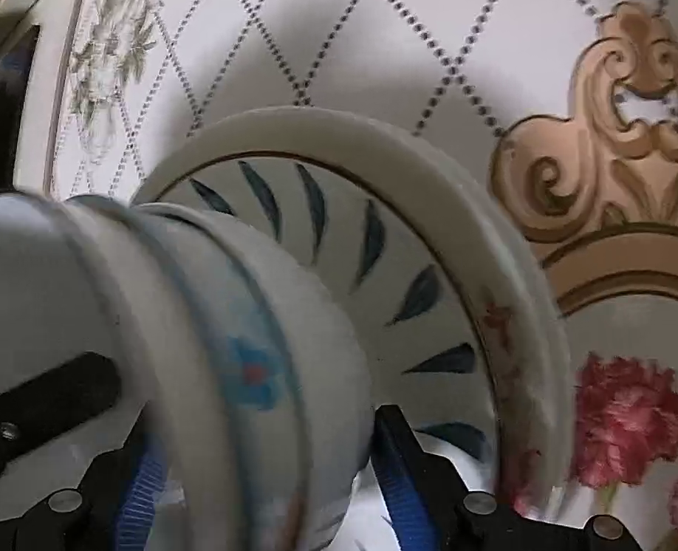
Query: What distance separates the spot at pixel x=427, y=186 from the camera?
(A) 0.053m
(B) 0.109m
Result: B
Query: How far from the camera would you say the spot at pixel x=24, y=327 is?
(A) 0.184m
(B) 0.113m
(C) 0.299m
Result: B
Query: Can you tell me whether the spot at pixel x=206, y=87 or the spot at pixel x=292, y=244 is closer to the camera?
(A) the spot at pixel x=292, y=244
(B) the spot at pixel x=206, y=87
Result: A
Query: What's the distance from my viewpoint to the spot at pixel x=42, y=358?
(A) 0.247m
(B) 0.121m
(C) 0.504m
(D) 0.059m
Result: B
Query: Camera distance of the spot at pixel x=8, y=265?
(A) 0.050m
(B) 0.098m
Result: B
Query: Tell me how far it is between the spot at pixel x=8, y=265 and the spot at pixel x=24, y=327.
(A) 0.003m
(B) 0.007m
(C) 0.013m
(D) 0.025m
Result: D
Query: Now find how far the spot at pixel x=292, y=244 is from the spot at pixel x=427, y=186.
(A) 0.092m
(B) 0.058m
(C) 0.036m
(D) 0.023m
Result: B
